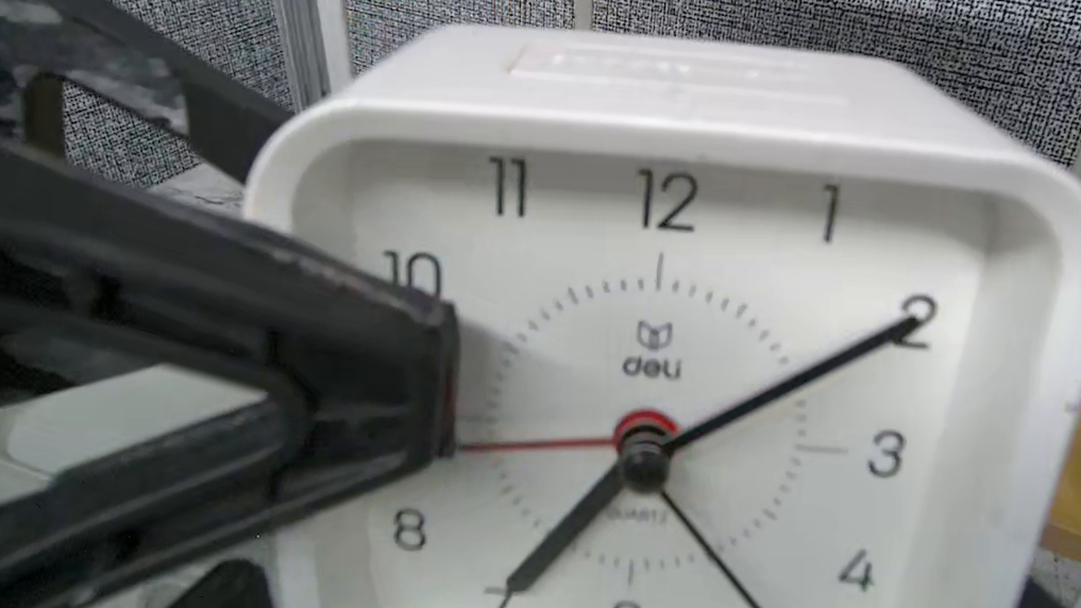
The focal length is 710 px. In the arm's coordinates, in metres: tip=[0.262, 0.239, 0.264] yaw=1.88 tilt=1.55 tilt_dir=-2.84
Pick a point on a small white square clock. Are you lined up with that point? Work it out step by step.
Small white square clock: at (665, 418)
Spot straight below the gripper: (613, 604)
Error right in the picture ≈ 0.006 m
Error up in the picture ≈ 0.001 m
Picture right, in the arm's axes = (cos(yaw), sin(yaw)) = (cos(1.88), sin(1.88)) = (-0.304, 0.953)
Picture up, in the arm's axes = (-sin(yaw), cos(yaw)) = (-0.953, -0.304)
Move = error right × picture right + error up × picture up = 0.006 × (-0.304, 0.953) + 0.001 × (-0.953, -0.304) = (-0.003, 0.005) m
Goal = tip + move = (0.262, 0.239) + (-0.003, 0.005) = (0.259, 0.244) m
Length of the move = √((-0.003)² + 0.005²) = 0.006 m
Lined up (within 0.02 m)? 0.006 < 0.02, so yes
